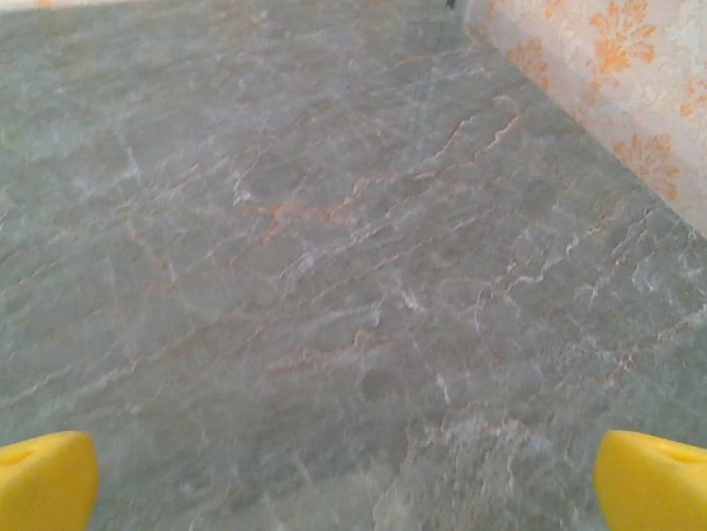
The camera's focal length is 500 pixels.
Estimate the real-world distance between the patterned wall at (644, 96) and the spot at pixel (592, 199). (Unit: centimeters) Tell me briefly. Answer: Straight line: 11.6 centimetres.
The spot at pixel (679, 377) and the spot at pixel (162, 83): distance? (Unit: centimeters) Tell me briefly. Answer: Around 32.4 centimetres, point to point.
I need to know: is the spot at pixel (673, 377) over 10 centimetres from the camera? Answer yes or no. Answer: yes
From the camera's point of view, is the spot at pixel (162, 83) more than 20 centimetres away? Answer yes or no. Answer: yes
At what distance from the camera does the spot at pixel (164, 237) appear? (Unit: centimeters) Answer in a sentence. Answer: That's 23.1 centimetres.
Which of these is closer to the viewer: the spot at pixel (190, 311) or the patterned wall at (644, 96)? Tell me briefly. Answer: The spot at pixel (190, 311), by the look of it.
